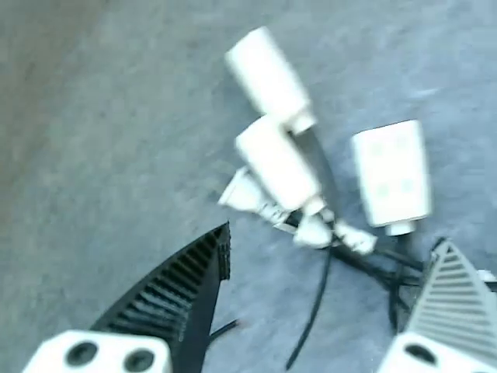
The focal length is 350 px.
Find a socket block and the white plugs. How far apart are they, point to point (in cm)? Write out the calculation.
Socket block: pixel (392, 175), depth ≈ 17.5 cm
White plugs: pixel (276, 163), depth ≈ 17.9 cm
Gap in the image plane ≈ 5.8 cm
Depth gap = 17.9 - 17.5 = 0.4 cm
Total distance = √(gap in the image plane² + depth gap²) = √(5.8² + 0.4²) = 5.8 cm
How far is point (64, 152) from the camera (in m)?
0.249
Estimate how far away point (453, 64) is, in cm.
18.2
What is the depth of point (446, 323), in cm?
8.0
